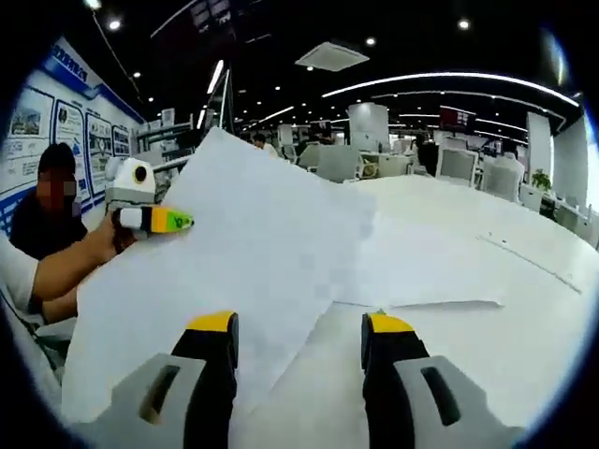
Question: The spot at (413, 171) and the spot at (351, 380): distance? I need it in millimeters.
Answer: Roughly 3672 mm

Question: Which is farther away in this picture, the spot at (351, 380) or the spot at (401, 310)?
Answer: The spot at (401, 310)

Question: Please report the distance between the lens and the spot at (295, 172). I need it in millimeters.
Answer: Roughly 186 mm

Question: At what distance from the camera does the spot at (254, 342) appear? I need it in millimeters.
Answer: Roughly 118 mm

